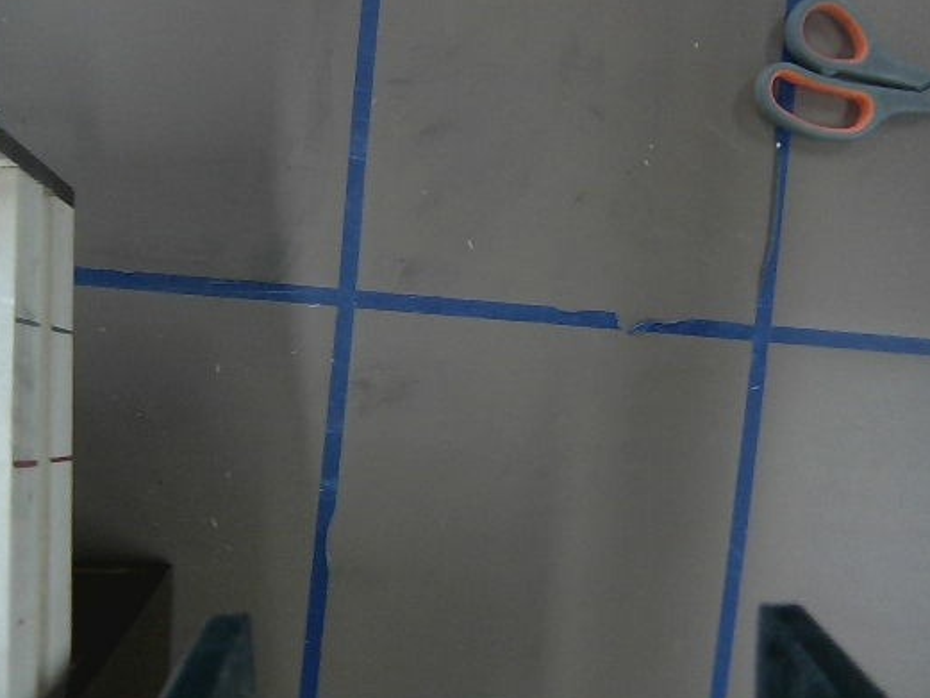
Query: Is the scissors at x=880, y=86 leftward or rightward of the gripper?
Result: right
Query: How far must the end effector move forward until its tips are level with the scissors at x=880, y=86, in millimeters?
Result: 333
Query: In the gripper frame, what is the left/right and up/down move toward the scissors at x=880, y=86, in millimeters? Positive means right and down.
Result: 238, -161
